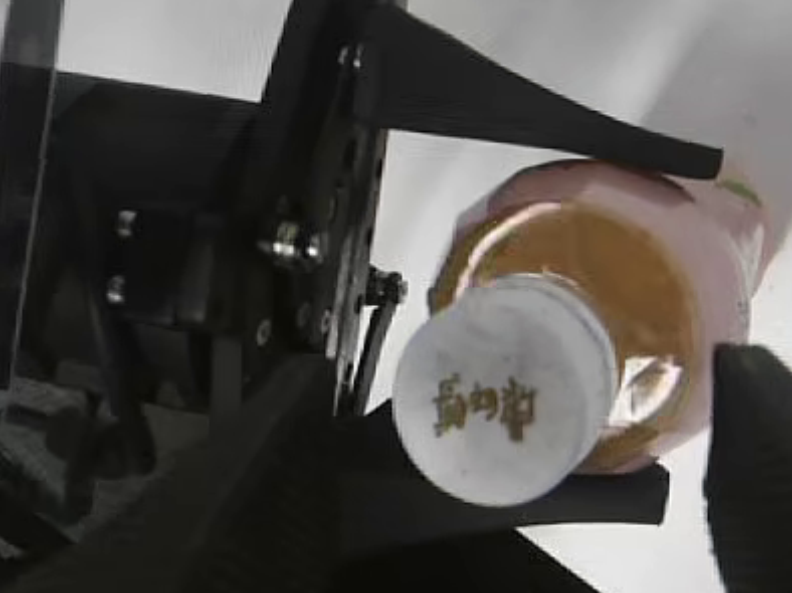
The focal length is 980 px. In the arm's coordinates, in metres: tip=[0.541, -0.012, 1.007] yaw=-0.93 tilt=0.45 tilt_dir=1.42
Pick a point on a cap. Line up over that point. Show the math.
Cap: at (503, 411)
Where the gripper would land: (554, 394)
Error right in the image ≈ -0.007 m
Error up in the image ≈ -0.003 m
Image right, in the arm's axes = (cos(yaw), sin(yaw)) = (cos(-0.93), sin(-0.93)) = (0.598, -0.802)
Image up, in the arm's axes = (-sin(yaw), cos(yaw)) = (0.802, 0.598)
Move = error right × image right + error up × image up = -0.007 × (0.598, -0.802) + (-0.003) × (0.802, 0.598) = (-0.007, 0.004) m
Goal = tip + move = (0.541, -0.012) + (-0.007, 0.004) = (0.534, -0.008) m
Length of the move = √((-0.007)² + 0.004²) = 0.008 m
Lined up before moving (within 0.02 m)? 0.008 < 0.02, so yes
